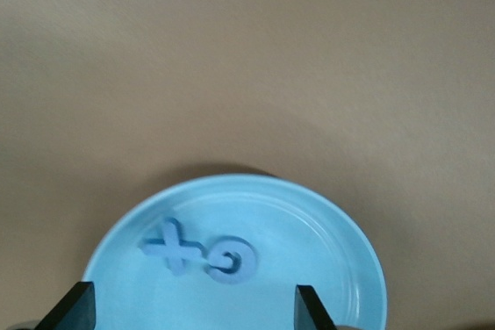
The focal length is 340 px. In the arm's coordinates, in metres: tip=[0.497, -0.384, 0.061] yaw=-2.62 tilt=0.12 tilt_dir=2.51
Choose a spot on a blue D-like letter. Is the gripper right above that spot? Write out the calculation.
Blue D-like letter: pixel (233, 258)
Where the gripper would land: (196, 251)
Offset right in the image ≈ 0.024 m
Offset up in the image ≈ -0.007 m
Image right, in the arm's axes = (cos(yaw), sin(yaw)) = (cos(-2.62), sin(-2.62)) = (-0.867, -0.498)
Image up, in the arm's axes = (-sin(yaw), cos(yaw)) = (0.498, -0.867)
Move = offset right × image right + offset up × image up = 0.024 × (-0.867, -0.498) + (-0.007) × (0.498, -0.867) = (-0.024, -0.006) m
Goal = tip + move = (0.497, -0.384) + (-0.024, -0.006) = (0.473, -0.390) m
Distance to move = √((-0.024)² + (-0.006)²) = 0.025 m
Lined up (within 0.02 m)? 0.025 ≥ 0.02, so no
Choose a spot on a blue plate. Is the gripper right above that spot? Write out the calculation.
Blue plate: pixel (183, 322)
Where the gripper would land: (196, 251)
Offset right in the image ≈ -0.010 m
Offset up in the image ≈ -0.058 m
Image right, in the arm's axes = (cos(yaw), sin(yaw)) = (cos(-2.62), sin(-2.62)) = (-0.867, -0.498)
Image up, in the arm's axes = (-sin(yaw), cos(yaw)) = (0.498, -0.867)
Move = offset right × image right + offset up × image up = -0.010 × (-0.867, -0.498) + (-0.058) × (0.498, -0.867) = (-0.020, 0.055) m
Goal = tip + move = (0.497, -0.384) + (-0.020, 0.055) = (0.477, -0.329) m
Distance to move = √((-0.020)² + 0.055²) = 0.059 m
Lined up (within 0.02 m)? 0.059 ≥ 0.02, so no
